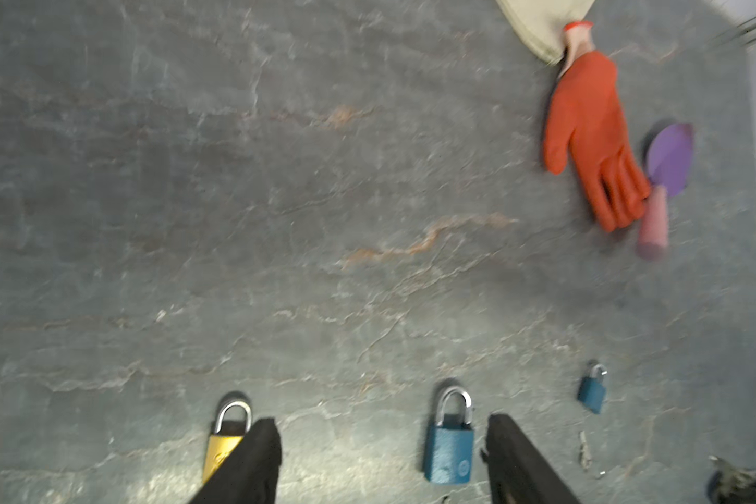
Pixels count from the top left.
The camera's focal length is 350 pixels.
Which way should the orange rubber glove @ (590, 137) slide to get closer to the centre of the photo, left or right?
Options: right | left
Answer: left
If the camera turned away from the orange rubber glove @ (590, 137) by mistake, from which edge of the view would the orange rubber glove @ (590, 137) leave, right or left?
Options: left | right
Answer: right
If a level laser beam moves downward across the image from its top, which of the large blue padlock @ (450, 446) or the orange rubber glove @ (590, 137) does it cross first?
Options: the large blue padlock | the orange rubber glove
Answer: the orange rubber glove
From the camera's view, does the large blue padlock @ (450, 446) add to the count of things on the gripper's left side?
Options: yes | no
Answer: no
